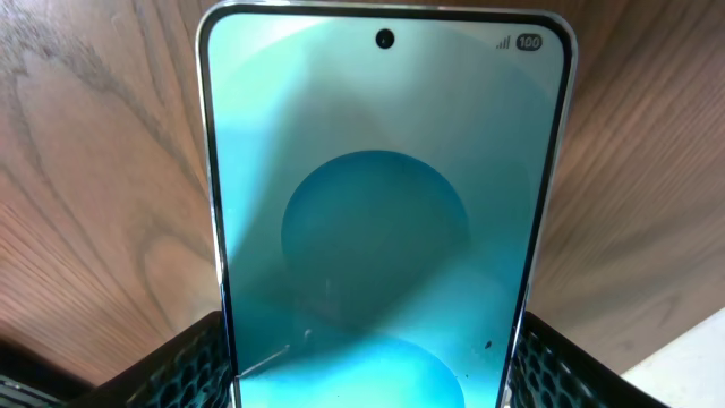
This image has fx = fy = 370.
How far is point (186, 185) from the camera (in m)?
0.194
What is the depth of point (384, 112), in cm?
7.1
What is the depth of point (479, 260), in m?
0.080
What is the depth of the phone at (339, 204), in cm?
7.8
